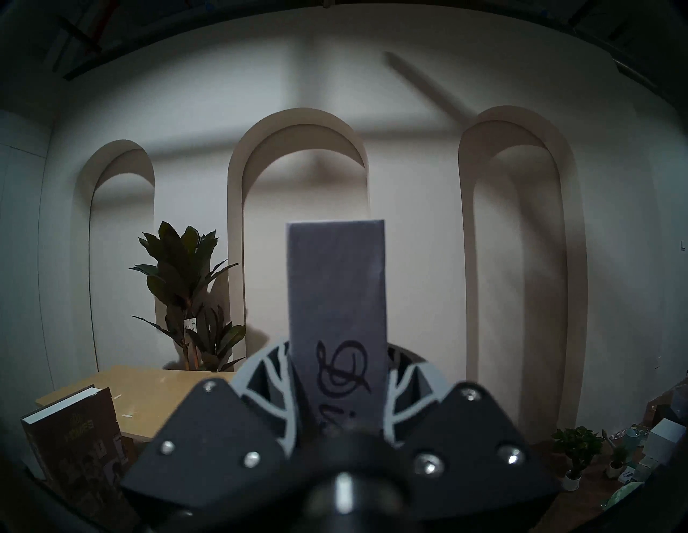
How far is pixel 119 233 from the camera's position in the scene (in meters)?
1.658

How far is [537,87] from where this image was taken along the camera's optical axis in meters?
1.344

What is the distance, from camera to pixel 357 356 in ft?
0.304

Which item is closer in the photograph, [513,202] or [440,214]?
[440,214]

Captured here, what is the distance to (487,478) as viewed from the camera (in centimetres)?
5.1

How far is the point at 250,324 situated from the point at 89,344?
1.331 metres

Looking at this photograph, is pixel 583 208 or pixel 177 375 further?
pixel 583 208

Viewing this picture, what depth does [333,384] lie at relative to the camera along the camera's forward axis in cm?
9.3

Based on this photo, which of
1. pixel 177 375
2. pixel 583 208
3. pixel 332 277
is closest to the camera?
pixel 332 277

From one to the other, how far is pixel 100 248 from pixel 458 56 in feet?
9.016

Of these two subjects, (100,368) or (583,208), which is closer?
(583,208)

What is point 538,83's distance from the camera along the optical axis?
134.4 cm

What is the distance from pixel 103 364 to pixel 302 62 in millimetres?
2531

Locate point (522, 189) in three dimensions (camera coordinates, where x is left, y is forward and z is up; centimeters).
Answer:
(-115.7, 153.1, 49.0)

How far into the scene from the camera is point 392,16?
1397 millimetres

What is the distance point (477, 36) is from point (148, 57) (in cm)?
228.2

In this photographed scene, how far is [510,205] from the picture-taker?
60.50 inches

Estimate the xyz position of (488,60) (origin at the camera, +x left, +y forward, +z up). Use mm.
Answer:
(-913, 1364, 1277)

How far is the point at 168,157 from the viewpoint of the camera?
1457 mm

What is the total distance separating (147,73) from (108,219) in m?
1.083

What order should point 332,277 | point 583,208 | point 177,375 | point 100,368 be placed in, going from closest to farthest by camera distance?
point 332,277 < point 177,375 < point 583,208 < point 100,368

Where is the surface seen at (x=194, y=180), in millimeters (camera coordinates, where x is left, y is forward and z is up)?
(852, 1446, 501)

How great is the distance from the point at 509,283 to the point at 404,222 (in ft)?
2.604
